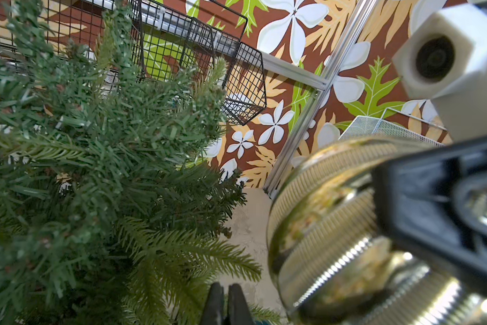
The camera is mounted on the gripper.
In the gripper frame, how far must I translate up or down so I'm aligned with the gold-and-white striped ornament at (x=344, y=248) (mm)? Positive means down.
-44
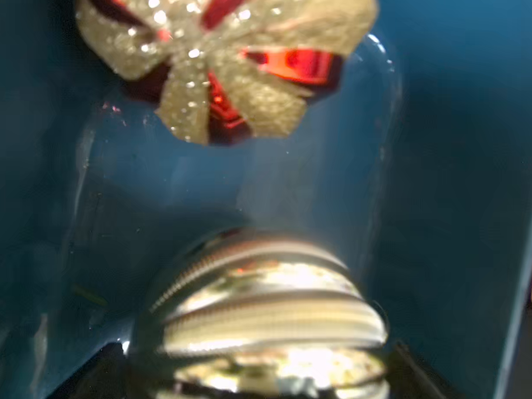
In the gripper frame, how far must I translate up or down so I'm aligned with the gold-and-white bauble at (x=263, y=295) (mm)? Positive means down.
-38
